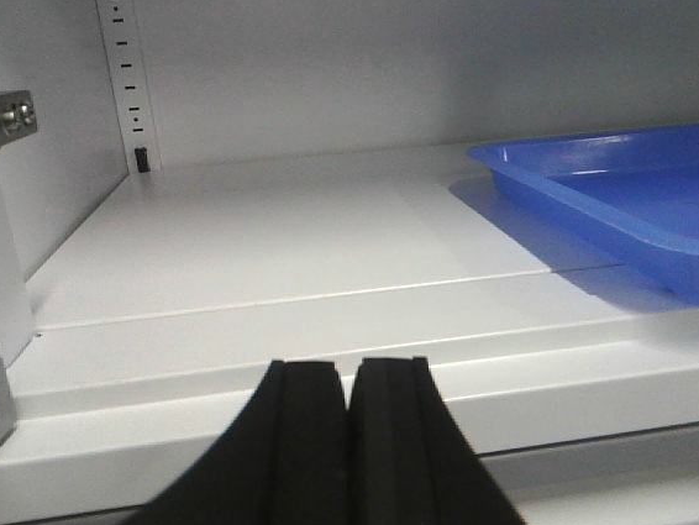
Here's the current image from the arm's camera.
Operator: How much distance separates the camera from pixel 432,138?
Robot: Roughly 0.635 m
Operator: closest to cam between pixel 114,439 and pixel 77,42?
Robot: Pixel 114,439
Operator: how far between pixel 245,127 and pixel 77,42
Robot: Roughly 0.176 m
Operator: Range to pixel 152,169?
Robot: Roughly 0.599 m
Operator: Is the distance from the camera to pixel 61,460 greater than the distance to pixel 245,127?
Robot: No
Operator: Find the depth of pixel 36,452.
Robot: Roughly 0.191 m
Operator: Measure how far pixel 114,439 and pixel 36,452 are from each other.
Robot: Roughly 0.023 m
